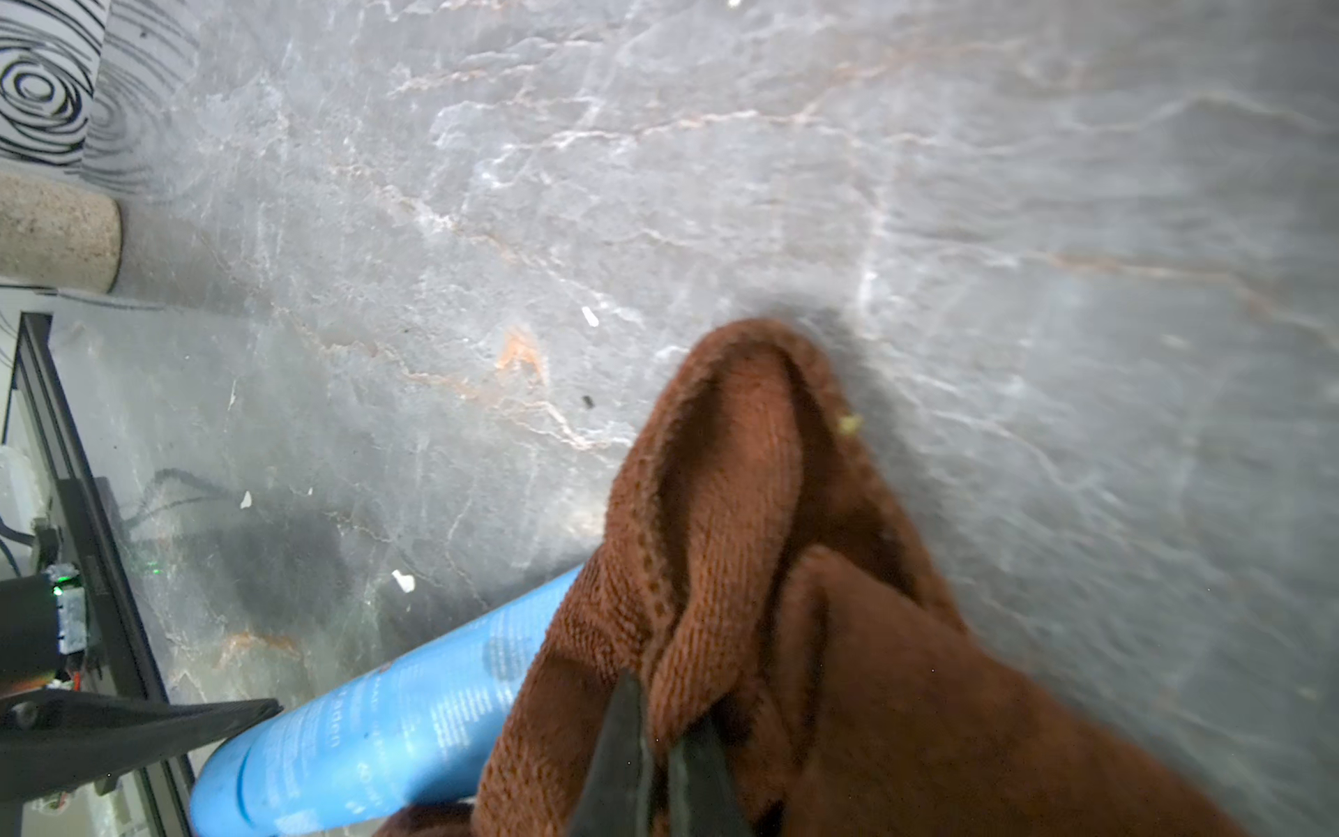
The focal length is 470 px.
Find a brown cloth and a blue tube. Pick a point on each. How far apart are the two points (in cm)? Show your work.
Brown cloth: pixel (760, 588), depth ~ 7.5 cm
Blue tube: pixel (388, 742), depth ~ 11.2 cm
Gap across the image ~ 9.3 cm
Depth gap = 11.2 - 7.5 = 3.7 cm
Total distance = sqrt(gap across the image**2 + depth gap**2) = sqrt(9.3**2 + 3.7**2) = 10.0 cm
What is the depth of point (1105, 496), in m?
0.072
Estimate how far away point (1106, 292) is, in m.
0.072
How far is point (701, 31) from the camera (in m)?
0.107
